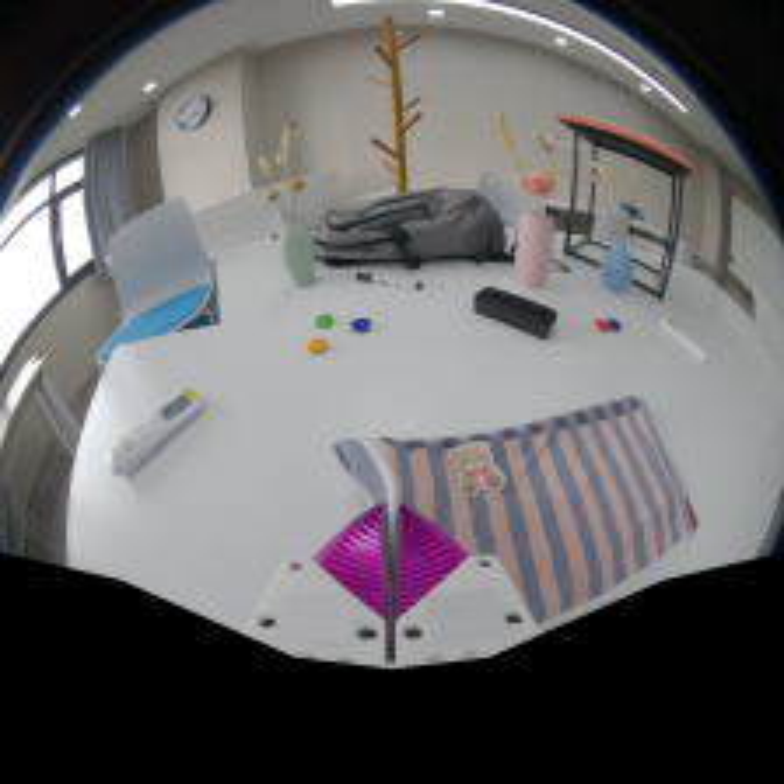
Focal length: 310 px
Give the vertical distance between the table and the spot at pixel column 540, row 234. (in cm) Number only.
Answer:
11.7
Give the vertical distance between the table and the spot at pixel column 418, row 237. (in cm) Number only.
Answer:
7.2
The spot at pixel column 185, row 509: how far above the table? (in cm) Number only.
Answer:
0.0
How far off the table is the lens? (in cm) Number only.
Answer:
23.3
